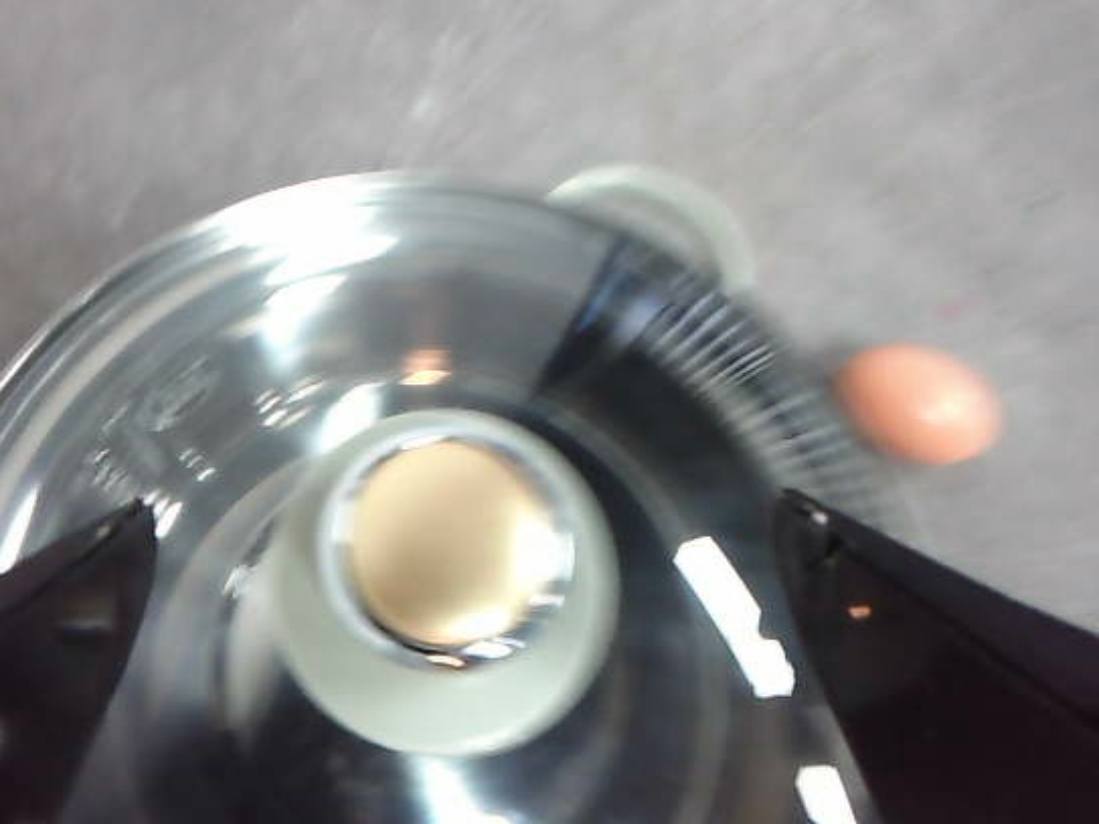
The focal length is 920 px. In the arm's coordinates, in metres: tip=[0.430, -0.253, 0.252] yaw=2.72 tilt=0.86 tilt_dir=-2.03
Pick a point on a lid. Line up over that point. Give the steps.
Lid: pixel (355, 369)
Where the gripper would land: (457, 595)
Error right in the picture ~ -0.030 m
Error up in the picture ~ 0.094 m
Picture right, in the arm's axes = (cos(yaw), sin(yaw)) = (cos(2.72), sin(2.72)) = (-0.912, 0.409)
Picture up, in the arm's axes = (-sin(yaw), cos(yaw)) = (-0.409, -0.912)
Move = error right * picture right + error up * picture up = -0.030 * (-0.912, 0.409) + 0.094 * (-0.409, -0.912) = (-0.011, -0.098) m
Goal = tip + move = (0.430, -0.253) + (-0.011, -0.098) = (0.419, -0.351) m
Length of the move = sqrt((-0.011)**2 + (-0.098)**2) = 0.099 m
Lined up to begin with (within 0.02 m)? 0.099 >= 0.02, so no
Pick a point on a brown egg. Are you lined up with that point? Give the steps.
Brown egg: pixel (911, 397)
Where the gripper would land: (457, 595)
Error right in the picture ~ 0.190 m
Error up in the picture ~ 0.118 m
Picture right, in the arm's axes = (cos(yaw), sin(yaw)) = (cos(2.72), sin(2.72)) = (-0.912, 0.409)
Picture up, in the arm's axes = (-sin(yaw), cos(yaw)) = (-0.409, -0.912)
Move = error right * picture right + error up * picture up = 0.190 * (-0.912, 0.409) + 0.118 * (-0.409, -0.912) = (-0.222, -0.030) m
Goal = tip + move = (0.430, -0.253) + (-0.222, -0.030) = (0.208, -0.283) m
Length of the move = sqrt((-0.222)**2 + (-0.030)**2) = 0.224 m
Lined up (within 0.02 m)? 0.224 >= 0.02, so no
